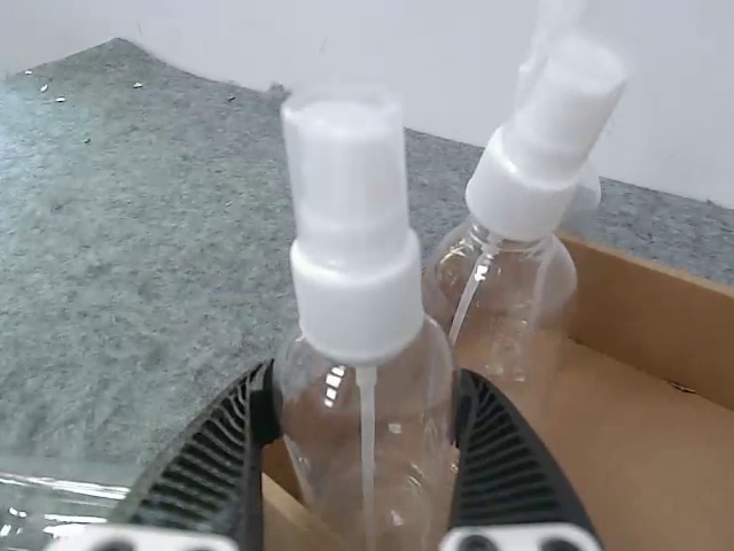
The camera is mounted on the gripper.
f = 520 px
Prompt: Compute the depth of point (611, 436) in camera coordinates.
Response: Roughly 20.7cm.

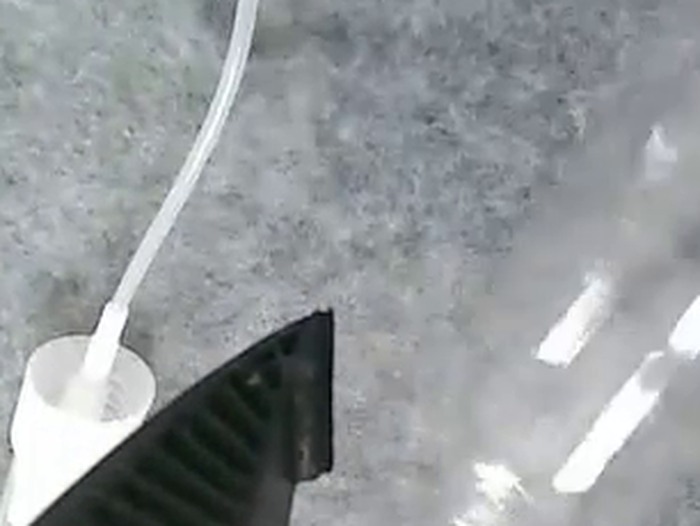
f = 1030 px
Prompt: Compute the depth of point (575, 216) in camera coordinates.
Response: Roughly 17.8cm.

